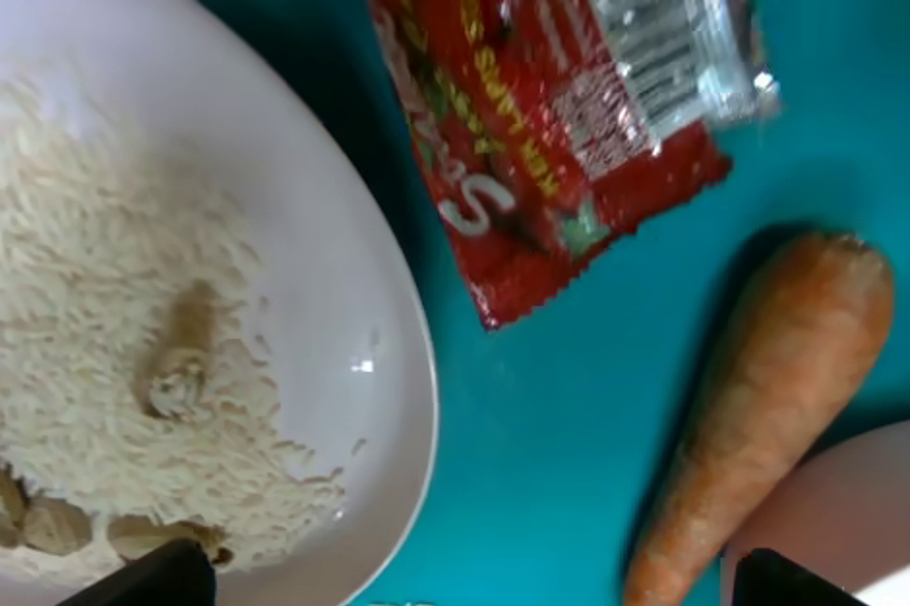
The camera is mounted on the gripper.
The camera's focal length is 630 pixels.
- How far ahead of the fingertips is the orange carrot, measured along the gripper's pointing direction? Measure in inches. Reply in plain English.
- About 1.5in, forward only.
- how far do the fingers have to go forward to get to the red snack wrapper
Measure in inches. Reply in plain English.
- 1.9in forward.
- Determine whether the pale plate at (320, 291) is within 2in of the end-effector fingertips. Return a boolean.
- false
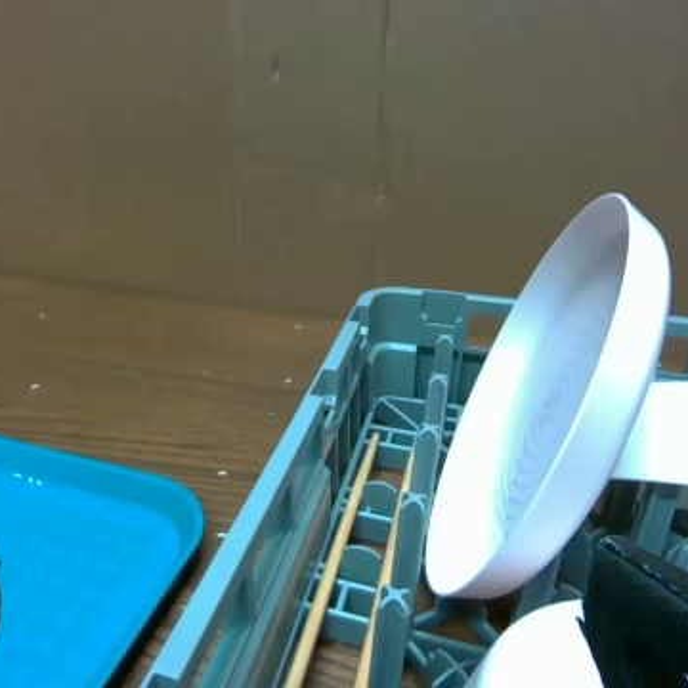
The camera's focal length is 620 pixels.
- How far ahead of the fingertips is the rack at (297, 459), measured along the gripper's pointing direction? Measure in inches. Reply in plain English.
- About 6.0in, forward only.
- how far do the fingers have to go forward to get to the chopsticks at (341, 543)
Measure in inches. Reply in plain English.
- 7.0in forward.
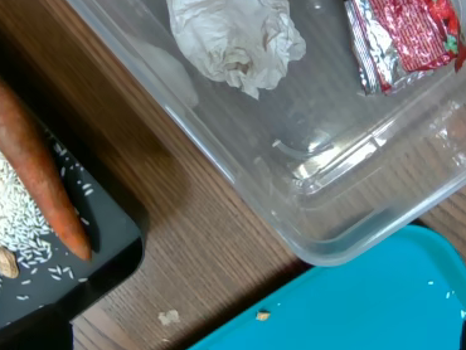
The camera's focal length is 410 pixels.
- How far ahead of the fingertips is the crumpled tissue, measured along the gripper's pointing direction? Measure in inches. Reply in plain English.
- About 6.2in, forward only.
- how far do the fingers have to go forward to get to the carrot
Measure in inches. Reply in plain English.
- 6.1in forward.
